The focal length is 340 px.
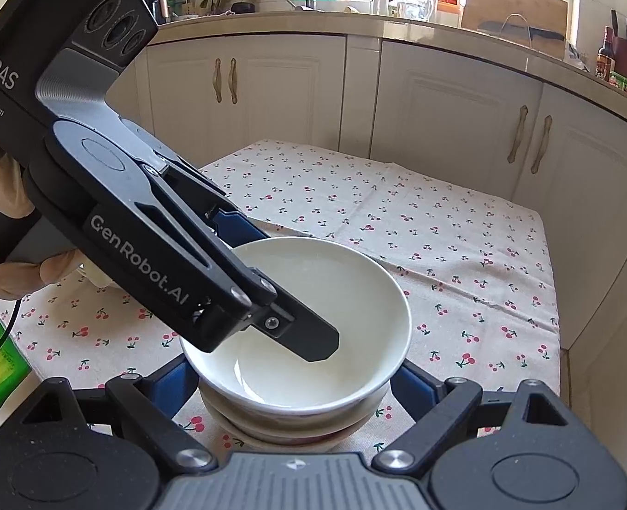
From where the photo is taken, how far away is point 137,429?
0.203 feet

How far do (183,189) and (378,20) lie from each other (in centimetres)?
69.0

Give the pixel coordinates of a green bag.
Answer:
[1,375]

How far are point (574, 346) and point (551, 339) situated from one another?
0.777m

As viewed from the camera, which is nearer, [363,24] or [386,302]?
[386,302]

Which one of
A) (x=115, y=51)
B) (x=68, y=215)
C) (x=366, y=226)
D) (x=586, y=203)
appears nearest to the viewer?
(x=68, y=215)

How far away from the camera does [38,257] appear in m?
0.114

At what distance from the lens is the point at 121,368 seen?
233 mm

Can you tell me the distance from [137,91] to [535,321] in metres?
1.378

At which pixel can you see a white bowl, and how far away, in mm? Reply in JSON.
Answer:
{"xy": [361, 316], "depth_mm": 169}

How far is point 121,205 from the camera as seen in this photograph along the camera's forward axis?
7.0 centimetres

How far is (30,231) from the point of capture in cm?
10.2

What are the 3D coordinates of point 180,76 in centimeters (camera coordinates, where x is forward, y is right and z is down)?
(97.1, -42.8, -60.0)

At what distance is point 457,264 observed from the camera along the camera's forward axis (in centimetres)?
36.0

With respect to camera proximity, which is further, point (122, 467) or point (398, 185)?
point (398, 185)

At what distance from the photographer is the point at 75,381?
21.4cm

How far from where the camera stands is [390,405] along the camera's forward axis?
22.3cm

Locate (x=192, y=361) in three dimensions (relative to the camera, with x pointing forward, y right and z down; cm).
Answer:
(11.0, -4.2, 3.7)

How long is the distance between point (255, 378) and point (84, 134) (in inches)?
4.95
